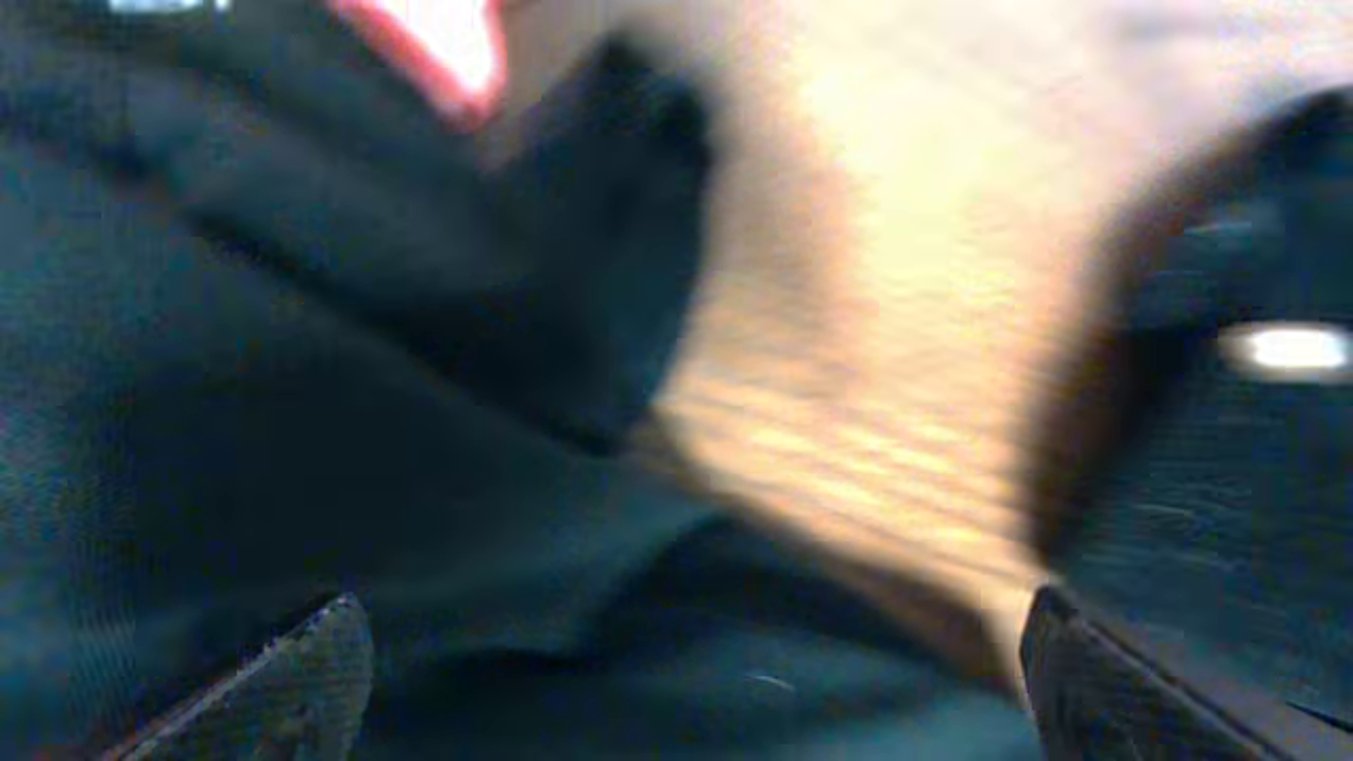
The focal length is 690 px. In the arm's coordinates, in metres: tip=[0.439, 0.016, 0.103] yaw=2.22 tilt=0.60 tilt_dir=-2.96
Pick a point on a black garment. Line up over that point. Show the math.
Black garment: pixel (341, 335)
Where the gripper would land: (596, 550)
Offset right in the picture ≈ -0.049 m
Offset up in the picture ≈ 0.042 m
Picture right, in the arm's axes = (cos(yaw), sin(yaw)) = (cos(2.22), sin(2.22)) = (-0.605, 0.797)
Picture up, in the arm's axes = (-sin(yaw), cos(yaw)) = (-0.797, -0.605)
Move = offset right × picture right + offset up × picture up = -0.049 × (-0.605, 0.797) + 0.042 × (-0.797, -0.605) = (-0.004, -0.064) m
Goal = tip + move = (0.439, 0.016) + (-0.004, -0.064) = (0.435, -0.048) m
Distance to move = √((-0.004)² + (-0.064)²) = 0.064 m
Lined up already (within 0.02 m)? 0.064 ≥ 0.02, so no
